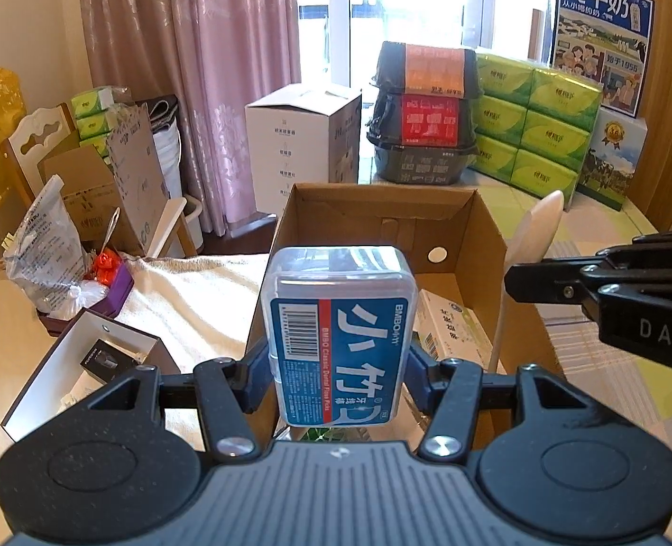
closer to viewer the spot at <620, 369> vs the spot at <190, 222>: The spot at <620, 369>.
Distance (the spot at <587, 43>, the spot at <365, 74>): 1.26 metres.
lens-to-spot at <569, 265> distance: 0.13 metres.
